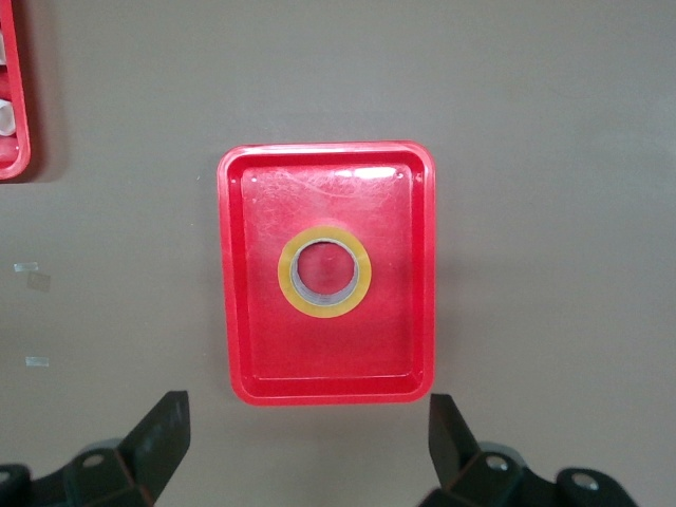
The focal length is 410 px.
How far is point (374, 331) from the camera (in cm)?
54.8
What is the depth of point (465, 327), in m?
0.549
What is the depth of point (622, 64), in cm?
50.3
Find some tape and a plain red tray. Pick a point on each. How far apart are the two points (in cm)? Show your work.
Tape: pixel (318, 305), depth ≈ 49.2 cm
Plain red tray: pixel (370, 190), depth ≈ 52.2 cm
Difference in the image plane ≈ 15.7 cm
Depth difference = 52.2 − 49.2 = 3.0 cm
Distance = √(difference in the image plane² + depth difference²) = √(15.7² + 3.0²) = 16.0 cm
